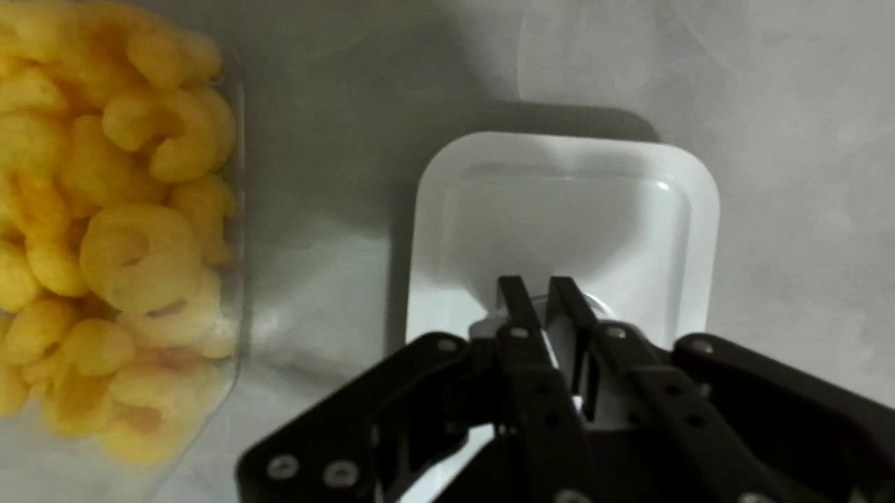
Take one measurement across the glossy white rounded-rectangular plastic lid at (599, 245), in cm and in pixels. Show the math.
Actual span ≈ 12.2 cm
Edge pixels: (414, 234), (713, 252)
Span in pixels = √((713 - 414)² + (252 - 234)²) = 300 px
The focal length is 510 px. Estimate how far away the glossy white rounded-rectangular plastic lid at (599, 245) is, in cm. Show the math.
Depth = focal length · actual span / span in pixels = 510 · 12.2 / 300 = 20.7 cm
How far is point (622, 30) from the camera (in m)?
0.195
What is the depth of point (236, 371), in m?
0.218
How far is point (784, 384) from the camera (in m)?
0.105
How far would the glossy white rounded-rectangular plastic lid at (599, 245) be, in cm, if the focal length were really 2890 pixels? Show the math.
Depth = focal length · actual span / span in pixels = 2890 · 12.2 / 300 = 117.5 cm
